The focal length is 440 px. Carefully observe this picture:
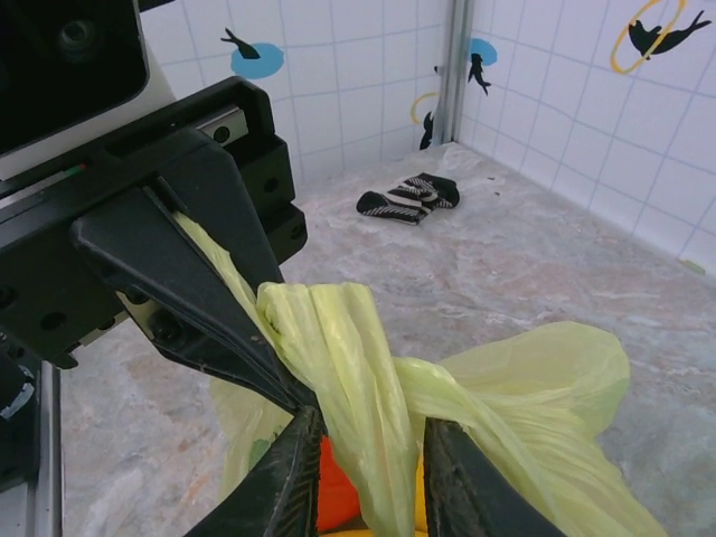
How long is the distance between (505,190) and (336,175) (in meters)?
0.288

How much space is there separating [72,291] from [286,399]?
0.069m

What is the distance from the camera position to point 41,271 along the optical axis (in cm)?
11.1

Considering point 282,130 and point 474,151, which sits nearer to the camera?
point 282,130

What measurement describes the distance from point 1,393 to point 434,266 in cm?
46.7

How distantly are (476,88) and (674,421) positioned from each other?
25.59 inches

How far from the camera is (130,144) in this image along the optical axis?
0.127 meters

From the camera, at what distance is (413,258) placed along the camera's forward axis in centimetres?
58.1

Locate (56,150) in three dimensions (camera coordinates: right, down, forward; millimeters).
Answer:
(-83, -32, 118)

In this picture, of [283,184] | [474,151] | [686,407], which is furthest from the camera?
[474,151]

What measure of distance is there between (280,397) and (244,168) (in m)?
0.080

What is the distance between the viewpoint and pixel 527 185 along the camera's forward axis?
0.729 m

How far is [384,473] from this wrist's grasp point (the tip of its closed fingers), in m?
0.010

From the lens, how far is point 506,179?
0.745m

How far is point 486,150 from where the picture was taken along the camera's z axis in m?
0.856

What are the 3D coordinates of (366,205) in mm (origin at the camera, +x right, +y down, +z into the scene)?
(6, -96, 661)

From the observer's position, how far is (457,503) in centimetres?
6.1

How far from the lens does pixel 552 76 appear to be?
675mm

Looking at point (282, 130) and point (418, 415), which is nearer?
point (418, 415)

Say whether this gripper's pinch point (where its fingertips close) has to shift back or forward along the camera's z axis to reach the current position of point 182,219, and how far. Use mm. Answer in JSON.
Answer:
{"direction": "forward", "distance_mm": 20}

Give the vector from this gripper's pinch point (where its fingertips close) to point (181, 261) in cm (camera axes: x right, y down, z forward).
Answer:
(-4.7, -3.7, 1.3)

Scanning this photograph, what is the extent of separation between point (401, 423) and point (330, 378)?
1.8cm

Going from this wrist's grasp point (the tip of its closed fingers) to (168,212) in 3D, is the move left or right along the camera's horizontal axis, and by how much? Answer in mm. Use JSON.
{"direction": "left", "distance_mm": 53}

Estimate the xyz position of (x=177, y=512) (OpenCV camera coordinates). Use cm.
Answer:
(-14.5, 19.1, 34.0)

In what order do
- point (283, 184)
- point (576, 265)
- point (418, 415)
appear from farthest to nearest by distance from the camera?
point (576, 265) → point (283, 184) → point (418, 415)

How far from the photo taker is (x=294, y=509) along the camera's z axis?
6.6cm

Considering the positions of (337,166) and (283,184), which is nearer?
(283,184)
